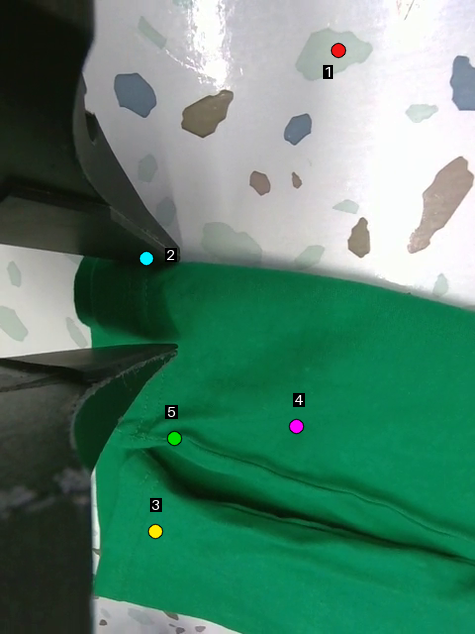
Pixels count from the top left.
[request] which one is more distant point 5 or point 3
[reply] point 3
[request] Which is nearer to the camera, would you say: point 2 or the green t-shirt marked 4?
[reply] point 2
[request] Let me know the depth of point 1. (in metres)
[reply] 0.112
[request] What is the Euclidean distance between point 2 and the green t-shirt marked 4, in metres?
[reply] 0.098
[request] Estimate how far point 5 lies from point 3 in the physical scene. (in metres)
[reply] 0.073
